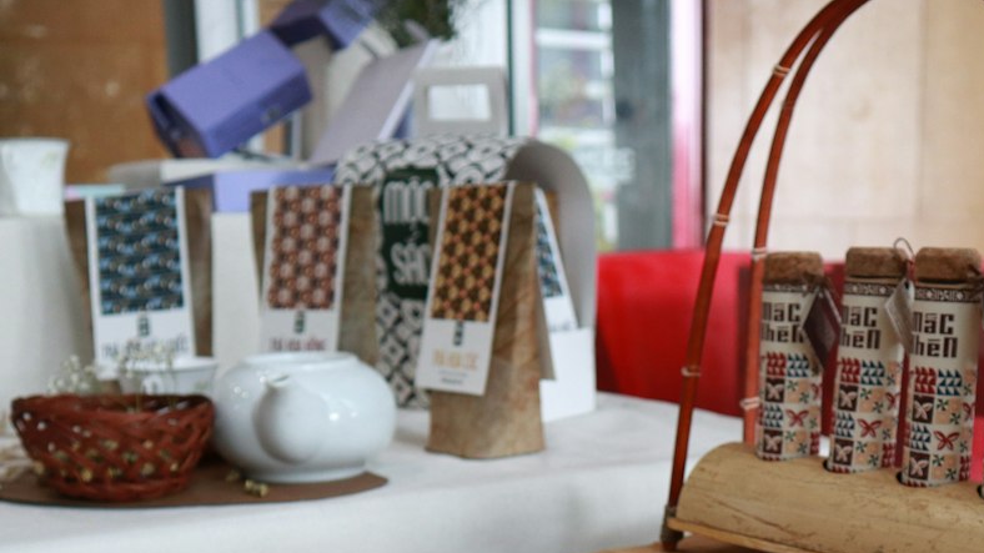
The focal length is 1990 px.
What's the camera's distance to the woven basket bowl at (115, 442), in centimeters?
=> 129.9cm
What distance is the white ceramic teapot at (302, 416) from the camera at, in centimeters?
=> 134.4cm
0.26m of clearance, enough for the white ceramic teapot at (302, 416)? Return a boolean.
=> true
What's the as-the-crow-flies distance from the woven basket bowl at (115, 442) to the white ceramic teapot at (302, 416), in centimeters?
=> 12.5cm
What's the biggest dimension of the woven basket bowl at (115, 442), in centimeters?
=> 12.5cm
